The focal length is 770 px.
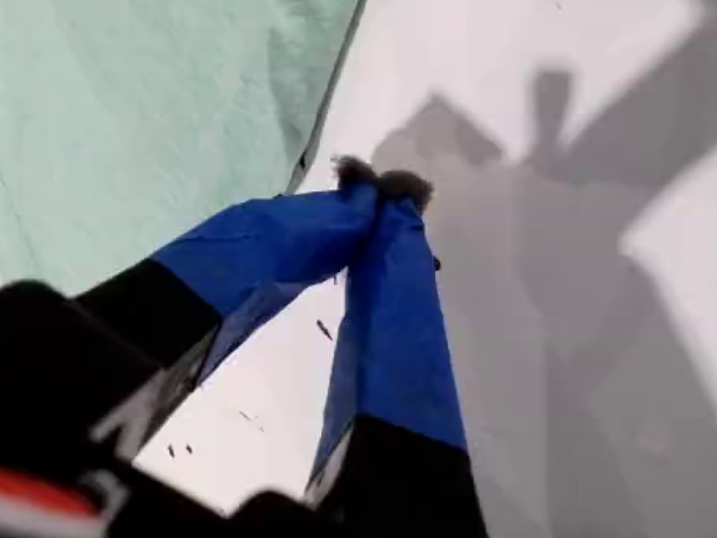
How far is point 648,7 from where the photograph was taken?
0.403ft

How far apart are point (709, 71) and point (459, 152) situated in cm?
5.0

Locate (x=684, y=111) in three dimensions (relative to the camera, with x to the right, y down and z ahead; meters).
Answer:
(0.052, -0.025, 0.125)

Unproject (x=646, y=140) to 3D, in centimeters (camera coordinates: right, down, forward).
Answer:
(4.8, -2.2, 13.1)

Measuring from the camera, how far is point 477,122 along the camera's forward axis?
15.1 centimetres

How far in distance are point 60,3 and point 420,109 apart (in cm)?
12.5

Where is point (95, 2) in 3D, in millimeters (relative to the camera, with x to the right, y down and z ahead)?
(-71, -72, 211)

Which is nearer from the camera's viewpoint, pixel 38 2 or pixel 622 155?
pixel 622 155

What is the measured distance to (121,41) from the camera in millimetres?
210

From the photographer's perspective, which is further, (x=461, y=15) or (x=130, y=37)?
(x=130, y=37)

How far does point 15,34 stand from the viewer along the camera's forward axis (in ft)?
0.81

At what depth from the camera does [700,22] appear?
119 mm

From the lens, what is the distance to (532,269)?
155 mm

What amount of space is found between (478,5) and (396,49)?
22mm

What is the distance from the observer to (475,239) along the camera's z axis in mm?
161

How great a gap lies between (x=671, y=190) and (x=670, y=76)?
0.02 meters

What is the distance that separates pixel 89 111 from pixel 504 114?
0.14 metres

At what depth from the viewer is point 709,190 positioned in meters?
0.13

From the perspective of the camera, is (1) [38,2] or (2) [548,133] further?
(1) [38,2]

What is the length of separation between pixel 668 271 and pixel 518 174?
0.107 feet

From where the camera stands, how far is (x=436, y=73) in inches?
6.02
